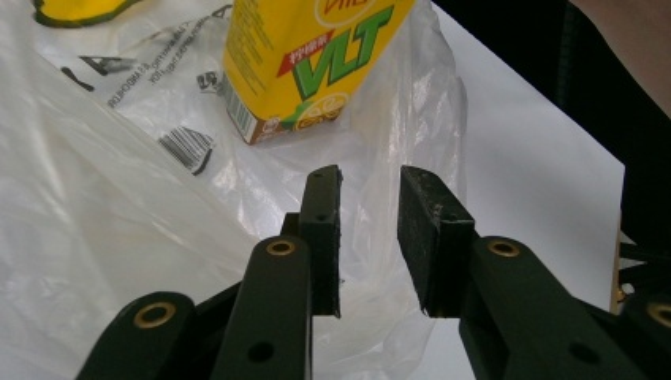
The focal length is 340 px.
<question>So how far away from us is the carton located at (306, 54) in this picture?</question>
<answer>14.3 cm</answer>
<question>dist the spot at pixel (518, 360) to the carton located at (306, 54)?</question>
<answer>12.9 cm</answer>
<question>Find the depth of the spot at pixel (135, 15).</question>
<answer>19.5 cm</answer>
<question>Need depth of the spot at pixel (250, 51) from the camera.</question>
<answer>14.8 cm</answer>
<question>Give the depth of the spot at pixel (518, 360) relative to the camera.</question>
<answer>5.3 cm</answer>
